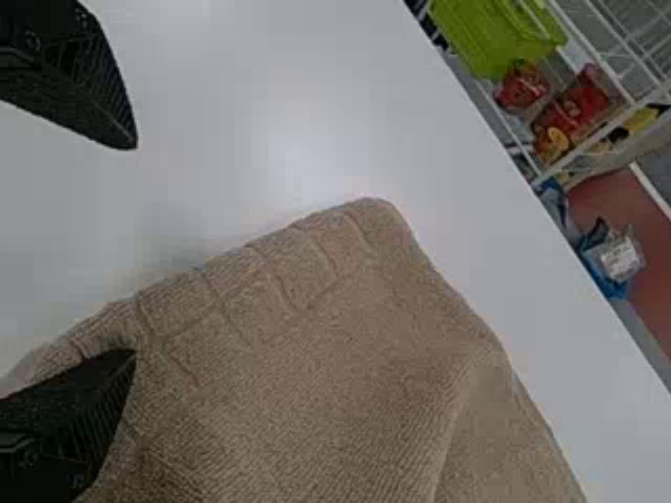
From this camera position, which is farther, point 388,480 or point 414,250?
point 414,250

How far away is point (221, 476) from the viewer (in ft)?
0.568

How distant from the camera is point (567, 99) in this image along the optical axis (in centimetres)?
129.2

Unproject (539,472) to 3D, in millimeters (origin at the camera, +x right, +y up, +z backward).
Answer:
(105, -114, -239)

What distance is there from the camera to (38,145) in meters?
0.208

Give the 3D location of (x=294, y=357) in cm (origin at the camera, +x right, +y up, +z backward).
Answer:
(-1.9, -4.9, -21.2)

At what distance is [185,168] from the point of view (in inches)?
9.47

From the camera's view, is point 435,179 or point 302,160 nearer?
point 302,160

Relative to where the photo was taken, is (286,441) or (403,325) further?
(403,325)

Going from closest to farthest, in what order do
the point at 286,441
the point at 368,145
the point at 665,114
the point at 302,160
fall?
the point at 286,441
the point at 302,160
the point at 368,145
the point at 665,114

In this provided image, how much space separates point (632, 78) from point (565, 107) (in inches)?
17.58

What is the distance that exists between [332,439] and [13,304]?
0.147 metres

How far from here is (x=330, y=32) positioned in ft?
1.209

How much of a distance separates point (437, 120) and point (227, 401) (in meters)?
0.281

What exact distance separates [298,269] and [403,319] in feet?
0.215

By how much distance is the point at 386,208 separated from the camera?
0.893 ft

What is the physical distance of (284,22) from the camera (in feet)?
1.141

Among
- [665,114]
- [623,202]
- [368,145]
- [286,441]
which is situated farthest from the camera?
[623,202]

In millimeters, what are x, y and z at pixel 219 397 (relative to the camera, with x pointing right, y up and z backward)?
(-51, -64, -197)

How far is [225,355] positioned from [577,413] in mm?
222

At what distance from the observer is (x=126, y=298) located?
194 mm

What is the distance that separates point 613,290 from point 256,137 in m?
1.861

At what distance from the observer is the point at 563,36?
133.8cm
